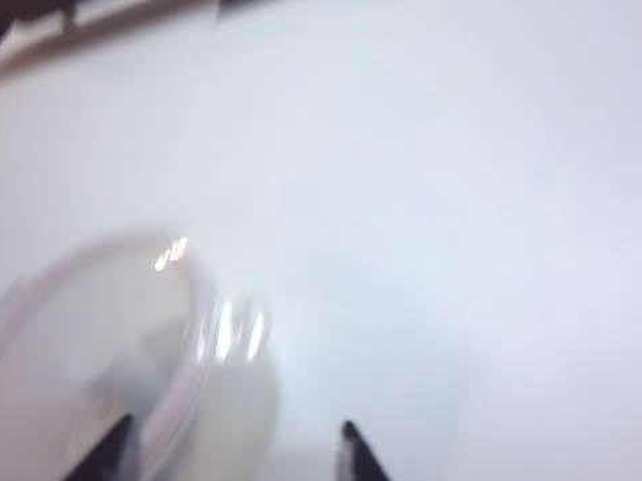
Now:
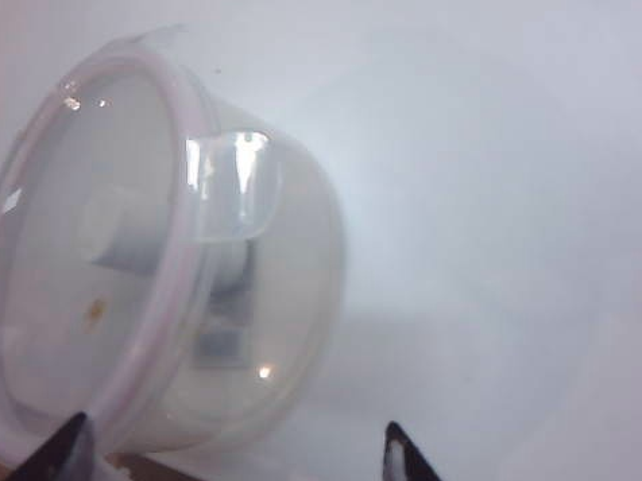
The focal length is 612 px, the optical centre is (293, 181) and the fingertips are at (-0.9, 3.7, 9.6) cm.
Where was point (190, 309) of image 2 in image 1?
[189, 411]
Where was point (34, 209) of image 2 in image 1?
[21, 342]
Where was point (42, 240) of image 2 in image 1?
[27, 368]
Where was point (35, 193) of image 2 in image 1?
[24, 329]
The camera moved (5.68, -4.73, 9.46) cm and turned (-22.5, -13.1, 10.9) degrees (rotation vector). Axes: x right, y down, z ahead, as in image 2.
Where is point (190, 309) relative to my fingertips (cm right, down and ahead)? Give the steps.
In image 1: (189, 411)
Lens distortion: small
Without the rotation = (189, 411) rotated by (22.5, 13.1, -10.9) degrees = (353, 162)
Disparity in x = 353 - 190 = 163 px
Pixels from centre = 353 - 293 = 60 px
Depth = (focal length × move right - pixels from centre × move ahead) / disparity = (612 × 5.68 - 60 × 9.46) / 163 = (3476.16 - 567.6) / 163 = 2908.56 / 163 = 17.8 cm
Right of the camera = (x - centre x) × depth / focal length = (190 - 293) × 17.8 / 612 = -3.0 cm
Down from the camera = (y - centre y) × depth / focal length = (309 - 181) × 17.8 / 612 = 3.7 cm
From the fingertips = (right, down, depth) - fingertips = (-3.0, 3.7, 17.8) - (-0.9, 3.7, 9.6) = (-2.1, 0.0, 8.2) cm
Between the fingers? no
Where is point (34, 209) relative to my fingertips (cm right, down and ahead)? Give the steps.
In image 1: (21, 342)
Lens distortion: small
Without the rotation = (21, 342) rotated by (22.5, 13.1, -10.9) degrees = (192, 127)
Disparity in x = 192 - 34 = 158 px
Pixels from centre = 192 - 293 = -101 px
Depth = (focal length × move right - pixels from centre × move ahead) / disparity = (612 × 5.68 - (-101) × 9.46) / 158 = (3476.16 - (-955.46)) / 158 = 4431.62 / 158 = 28.0 cm
Right of the camera = (x - centre x) × depth / focal length = (34 - 293) × 28.0 / 612 = -11.8 cm
Down from the camera = (y - centre y) × depth / focal length = (209 - 181) × 28.0 / 612 = 1.3 cm
From the fingertips = (right, down, depth) - fingertips = (-11.8, 1.3, 28.0) - (-0.9, 3.7, 9.6) = (-10.9, -2.4, 18.4) cm
Between the fingers? no
